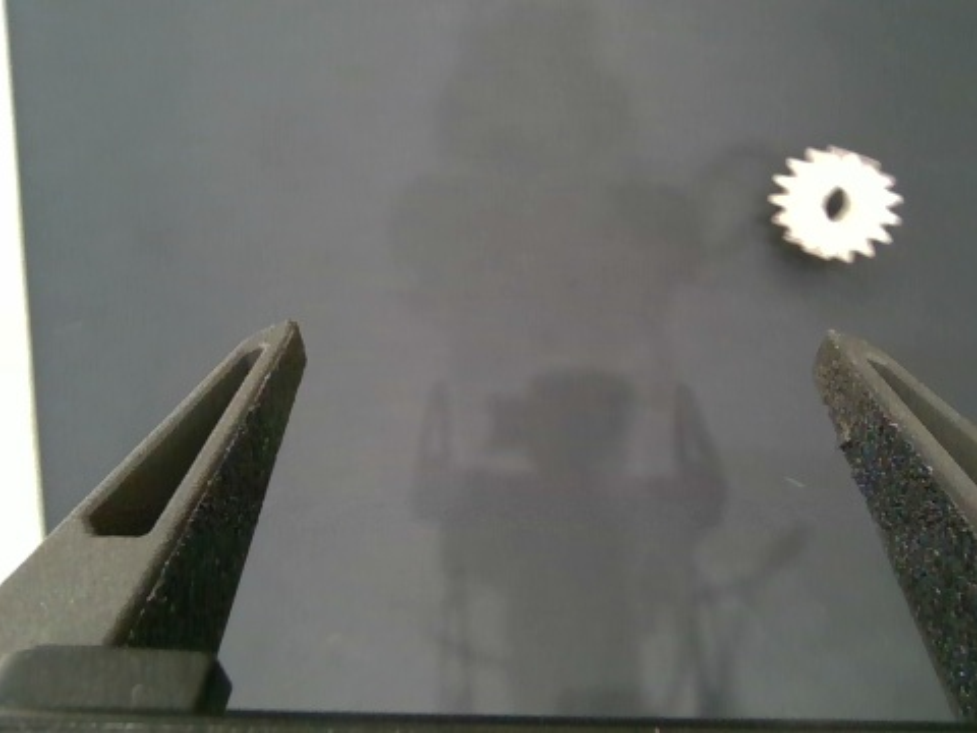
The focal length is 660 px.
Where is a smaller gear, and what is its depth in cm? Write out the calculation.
Location: (837, 200)
Endpoints: (777, 182), (891, 225)
Size in pixels = sqrt((891 - 777)^2 + (225 - 182)^2) = 122 px
True size: about 4.6 cm
Distance from the camera = focal length * true size / size in pixels = 660 * 4.6 / 122 = 24.9 cm
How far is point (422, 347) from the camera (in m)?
0.295
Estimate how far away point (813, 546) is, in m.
0.278
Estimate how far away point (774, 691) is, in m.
0.279
